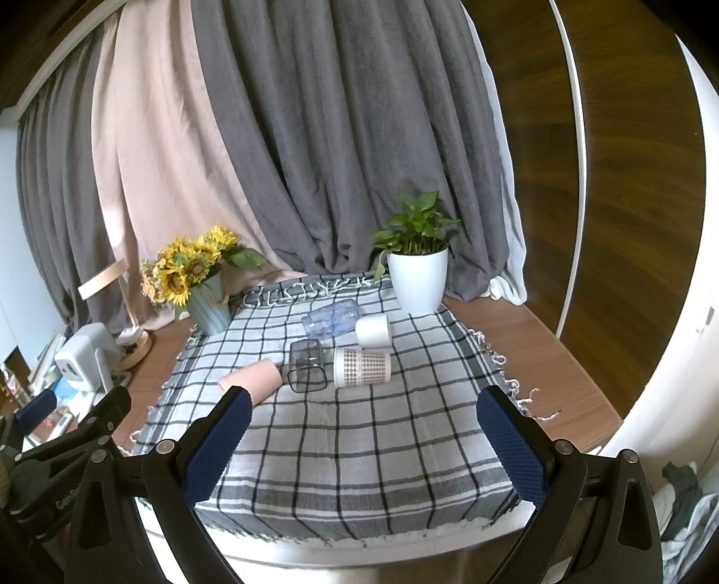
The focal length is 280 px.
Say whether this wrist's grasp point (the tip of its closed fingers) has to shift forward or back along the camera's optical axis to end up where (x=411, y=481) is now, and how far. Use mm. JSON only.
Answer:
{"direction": "forward", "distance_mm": 174}

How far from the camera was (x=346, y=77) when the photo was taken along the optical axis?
1.664 feet

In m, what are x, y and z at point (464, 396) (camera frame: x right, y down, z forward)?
(0.164, 0.142, 0.413)

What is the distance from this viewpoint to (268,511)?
0.280m

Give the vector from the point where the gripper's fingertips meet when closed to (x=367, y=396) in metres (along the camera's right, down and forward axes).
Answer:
(0.007, 0.110, 0.316)

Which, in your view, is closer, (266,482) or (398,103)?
(266,482)

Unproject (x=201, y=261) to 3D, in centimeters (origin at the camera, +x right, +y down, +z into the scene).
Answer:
(-36.4, -10.7, 54.2)

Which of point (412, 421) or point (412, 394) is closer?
point (412, 421)

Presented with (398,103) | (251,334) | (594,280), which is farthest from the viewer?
(251,334)

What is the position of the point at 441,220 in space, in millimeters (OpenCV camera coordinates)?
(172, -192, 567)

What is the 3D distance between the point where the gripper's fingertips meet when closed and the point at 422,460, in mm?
273

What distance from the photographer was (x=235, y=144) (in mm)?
564

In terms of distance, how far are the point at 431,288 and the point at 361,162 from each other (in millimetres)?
355

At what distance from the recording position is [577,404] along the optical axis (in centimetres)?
34.3

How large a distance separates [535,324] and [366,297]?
436 millimetres

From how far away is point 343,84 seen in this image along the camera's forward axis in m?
0.518

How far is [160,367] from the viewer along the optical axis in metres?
0.577

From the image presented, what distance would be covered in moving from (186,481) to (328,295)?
714 mm

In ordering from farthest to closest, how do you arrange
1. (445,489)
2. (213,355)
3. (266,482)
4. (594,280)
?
(213,355), (594,280), (266,482), (445,489)

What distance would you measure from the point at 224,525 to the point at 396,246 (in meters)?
0.639

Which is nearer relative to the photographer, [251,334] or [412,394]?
[412,394]

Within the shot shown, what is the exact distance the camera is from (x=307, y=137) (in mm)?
578

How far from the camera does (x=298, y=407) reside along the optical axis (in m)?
0.440

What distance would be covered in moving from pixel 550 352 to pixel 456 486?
1.126 ft

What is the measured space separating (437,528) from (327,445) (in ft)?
0.759

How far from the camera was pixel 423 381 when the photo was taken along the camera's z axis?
18.03 inches

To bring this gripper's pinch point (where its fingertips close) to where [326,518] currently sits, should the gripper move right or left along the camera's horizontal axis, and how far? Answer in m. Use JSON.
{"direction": "left", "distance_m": 0.048}
